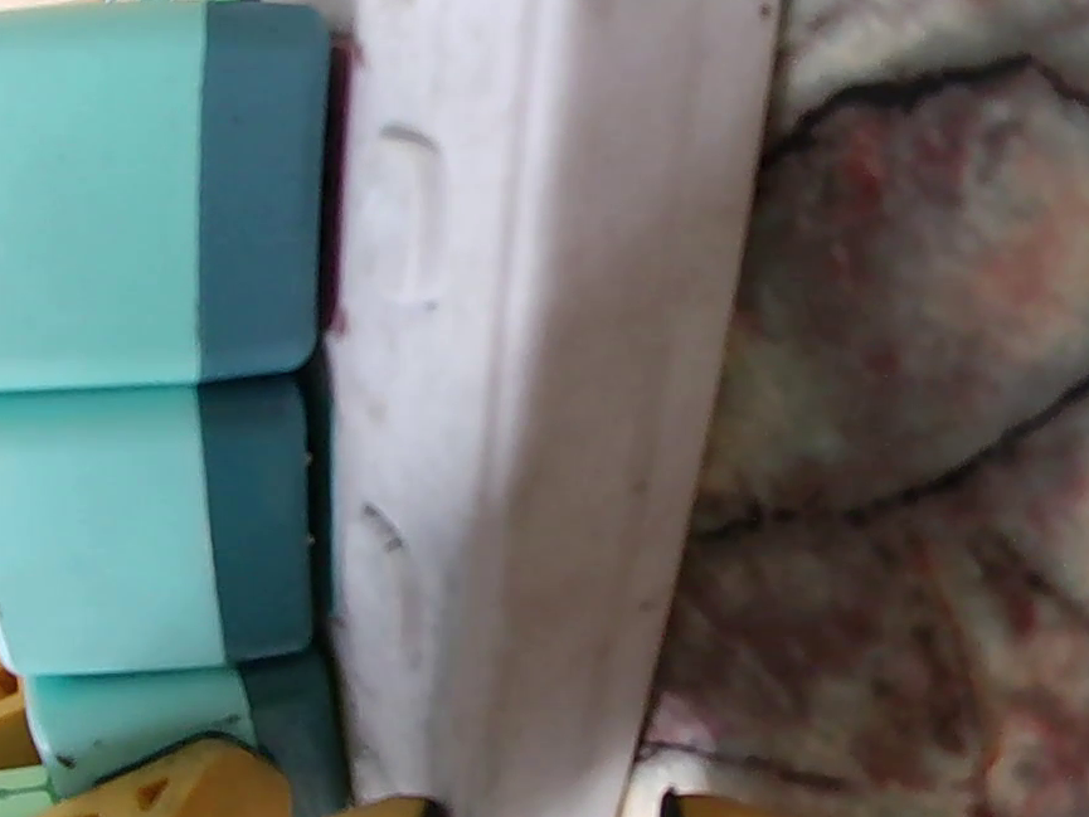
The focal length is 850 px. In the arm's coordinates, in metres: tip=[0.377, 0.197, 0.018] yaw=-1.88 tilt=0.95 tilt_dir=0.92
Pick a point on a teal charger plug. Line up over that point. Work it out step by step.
Teal charger plug: pixel (117, 198)
Spot straight below the gripper: (582, 763)
Gap right in the image ≈ -0.025 m
Gap up in the image ≈ 0.065 m
Image right, in the arm's axes = (cos(yaw), sin(yaw)) = (cos(-1.88), sin(-1.88)) = (-0.304, -0.953)
Image up, in the arm's axes = (-sin(yaw), cos(yaw)) = (0.953, -0.304)
Move = gap right × image right + gap up × image up = -0.025 × (-0.304, -0.953) + 0.065 × (0.953, -0.304) = (0.070, 0.004) m
New position = tip + move = (0.377, 0.197) + (0.070, 0.004) = (0.447, 0.201) m
Distance to move = √(0.070² + 0.004²) = 0.070 m
Lined up to begin with (within 0.02 m)? 0.070 ≥ 0.02, so no
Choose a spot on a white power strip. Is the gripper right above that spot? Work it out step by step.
White power strip: pixel (559, 5)
Spot straight below the gripper: (582, 763)
Gap right in the image ≈ 0.012 m (measured in the arm's xy plane; from this camera angle, the point appears left of the landing spot)
Gap up in the image ≈ 0.078 m
Image right, in the arm's axes = (cos(yaw), sin(yaw)) = (cos(-1.88), sin(-1.88)) = (-0.304, -0.953)
Image up, in the arm's axes = (-sin(yaw), cos(yaw)) = (0.953, -0.304)
Move = gap right × image right + gap up × image up = 0.012 × (-0.304, -0.953) + 0.078 × (0.953, -0.304) = (0.071, -0.035) m
New position = tip + move = (0.377, 0.197) + (0.071, -0.035) = (0.448, 0.162) m
Distance to move = √(0.071² + (-0.035)²) = 0.079 m
Lined up (within 0.02 m)? 0.079 ≥ 0.02, so no
